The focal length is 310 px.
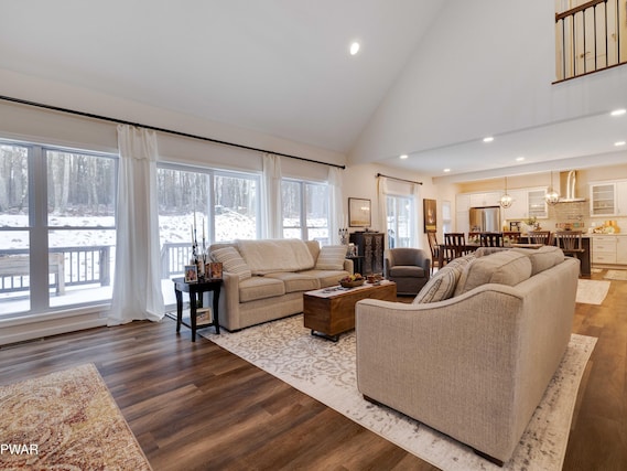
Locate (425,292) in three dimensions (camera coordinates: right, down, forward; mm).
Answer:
(631, 323, 1763)

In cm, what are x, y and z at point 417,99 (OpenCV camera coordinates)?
(184, -241, 557)

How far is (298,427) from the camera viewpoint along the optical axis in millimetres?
1769

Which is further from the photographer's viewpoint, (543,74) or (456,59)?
(456,59)

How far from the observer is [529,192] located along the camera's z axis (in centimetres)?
916

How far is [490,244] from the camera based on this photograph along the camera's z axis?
560 centimetres

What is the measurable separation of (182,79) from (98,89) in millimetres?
967

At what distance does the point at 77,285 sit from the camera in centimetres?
371

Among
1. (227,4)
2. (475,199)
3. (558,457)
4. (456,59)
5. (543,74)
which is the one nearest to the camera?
(558,457)

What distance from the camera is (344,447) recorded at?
5.24 feet

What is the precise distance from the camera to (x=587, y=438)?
1.64 m

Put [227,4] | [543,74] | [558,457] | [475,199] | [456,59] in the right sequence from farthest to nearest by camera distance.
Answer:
[475,199]
[456,59]
[543,74]
[227,4]
[558,457]

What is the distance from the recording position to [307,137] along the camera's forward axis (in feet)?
19.5

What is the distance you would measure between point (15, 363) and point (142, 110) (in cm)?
310

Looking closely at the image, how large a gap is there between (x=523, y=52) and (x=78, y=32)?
18.1 feet

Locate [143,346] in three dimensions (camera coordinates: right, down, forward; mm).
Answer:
(-1657, 1087, 3014)

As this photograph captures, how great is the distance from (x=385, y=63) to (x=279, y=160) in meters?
2.47

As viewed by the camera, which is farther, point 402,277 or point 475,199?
point 475,199

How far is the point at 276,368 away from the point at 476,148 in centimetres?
549

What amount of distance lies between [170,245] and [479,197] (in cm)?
936

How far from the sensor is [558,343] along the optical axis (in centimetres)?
219

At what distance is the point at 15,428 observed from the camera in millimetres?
1759

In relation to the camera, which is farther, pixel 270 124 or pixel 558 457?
pixel 270 124
